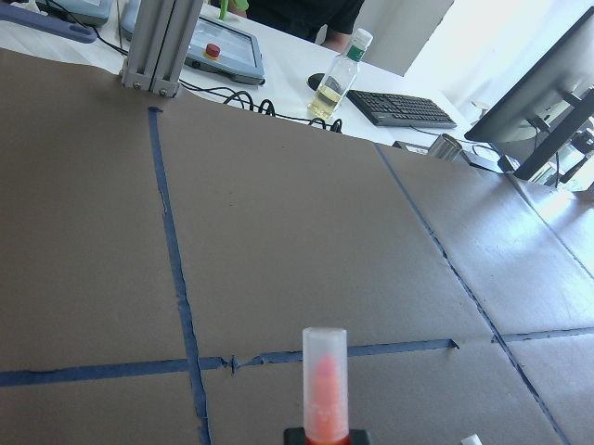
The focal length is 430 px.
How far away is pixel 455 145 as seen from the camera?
0.923 metres

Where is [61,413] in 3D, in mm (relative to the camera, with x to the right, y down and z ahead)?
(-148, 119, 271)

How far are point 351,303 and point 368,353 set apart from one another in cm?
5.8

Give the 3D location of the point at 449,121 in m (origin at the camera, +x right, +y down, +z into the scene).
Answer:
(0.476, -0.323, 1.350)

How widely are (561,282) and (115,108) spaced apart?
0.750 meters

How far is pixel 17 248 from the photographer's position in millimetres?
333

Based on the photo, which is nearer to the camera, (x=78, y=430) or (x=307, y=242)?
(x=78, y=430)

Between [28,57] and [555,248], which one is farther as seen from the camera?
[555,248]

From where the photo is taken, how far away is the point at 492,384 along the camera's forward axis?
0.478 meters

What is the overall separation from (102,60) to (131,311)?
1.832 ft

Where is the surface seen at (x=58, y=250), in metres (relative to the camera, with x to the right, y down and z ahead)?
(-0.192, 0.021, 0.348)

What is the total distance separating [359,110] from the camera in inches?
44.16

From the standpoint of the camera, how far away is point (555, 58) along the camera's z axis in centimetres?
84.1

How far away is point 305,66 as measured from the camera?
3.859 ft

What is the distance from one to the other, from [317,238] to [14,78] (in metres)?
0.377

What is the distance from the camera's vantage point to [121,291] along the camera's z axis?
34.8 cm

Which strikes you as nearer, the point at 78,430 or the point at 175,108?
the point at 78,430

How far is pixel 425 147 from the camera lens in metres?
0.997

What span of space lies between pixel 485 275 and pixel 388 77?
0.972 meters

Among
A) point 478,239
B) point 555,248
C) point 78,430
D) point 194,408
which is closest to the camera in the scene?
point 78,430

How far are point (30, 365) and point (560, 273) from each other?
80.2 cm

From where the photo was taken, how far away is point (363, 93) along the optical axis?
3.864 ft

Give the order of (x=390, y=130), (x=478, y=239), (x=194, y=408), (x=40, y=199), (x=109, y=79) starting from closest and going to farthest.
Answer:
(x=194, y=408) < (x=40, y=199) < (x=109, y=79) < (x=478, y=239) < (x=390, y=130)
